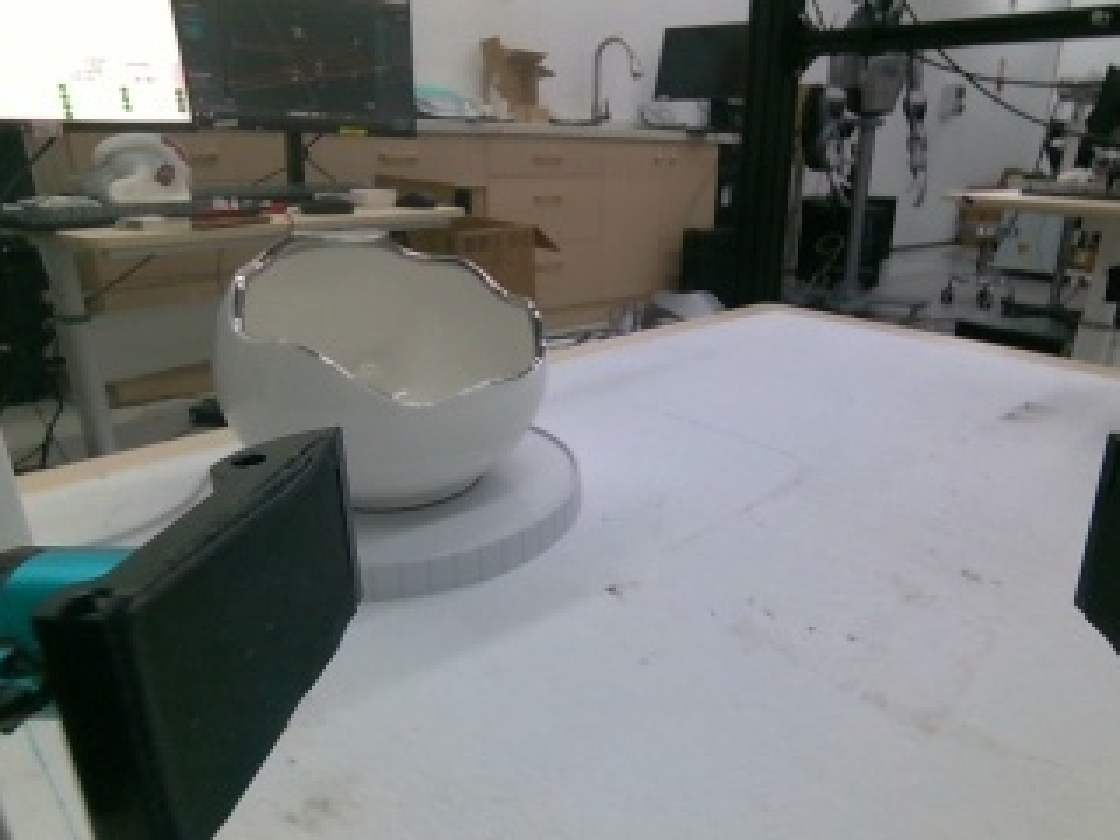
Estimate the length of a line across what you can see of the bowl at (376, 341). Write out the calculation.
True size ≈ 12.7 cm
Edges: (233, 280), (514, 443)
Size in pixels = sqrt((514 - 233)^2 + (443 - 280)^2) = 325 px
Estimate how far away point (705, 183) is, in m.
3.390
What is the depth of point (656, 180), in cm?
316.8
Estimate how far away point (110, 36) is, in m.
1.392
